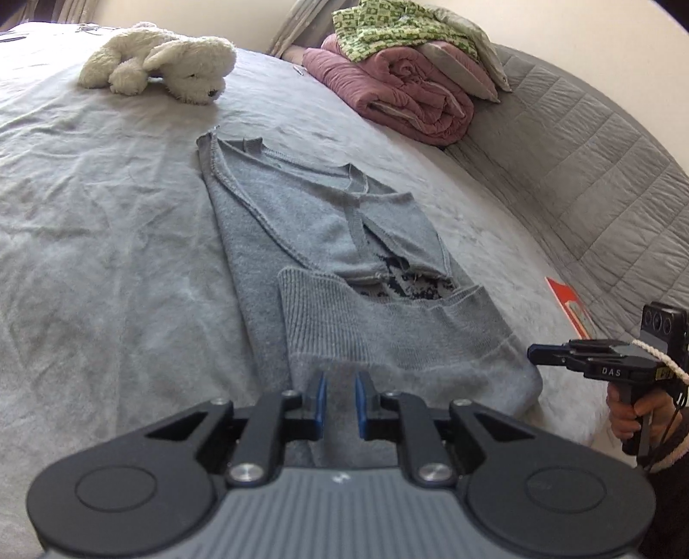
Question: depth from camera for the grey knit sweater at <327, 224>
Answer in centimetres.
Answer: 30.9 centimeters.

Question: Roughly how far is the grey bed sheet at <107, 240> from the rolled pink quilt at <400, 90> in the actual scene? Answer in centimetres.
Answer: 102.9 centimeters.

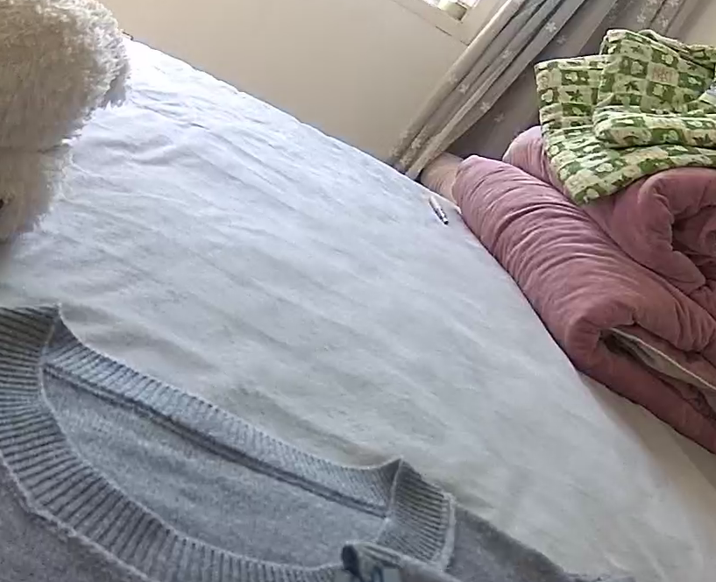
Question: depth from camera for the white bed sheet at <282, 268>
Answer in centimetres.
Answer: 41.9 centimeters.

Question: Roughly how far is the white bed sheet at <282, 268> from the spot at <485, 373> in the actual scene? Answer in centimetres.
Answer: 16.5 centimeters.

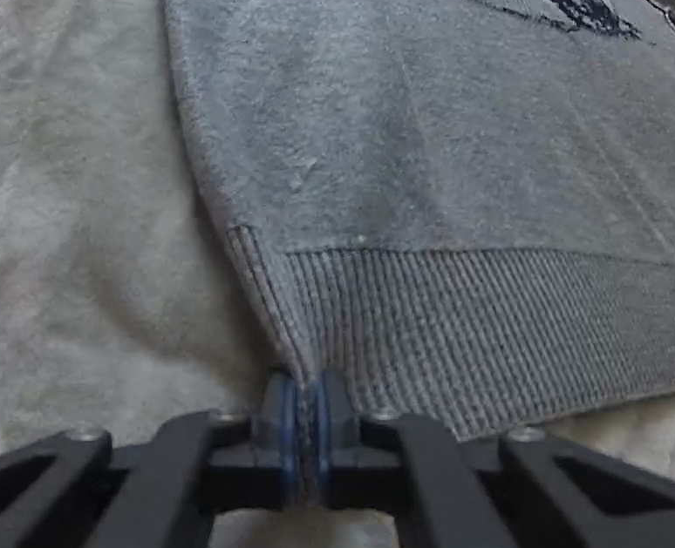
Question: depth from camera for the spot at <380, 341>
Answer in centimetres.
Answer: 16.4 centimeters.

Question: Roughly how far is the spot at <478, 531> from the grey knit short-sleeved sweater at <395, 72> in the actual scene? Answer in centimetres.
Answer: 19.8 centimeters.

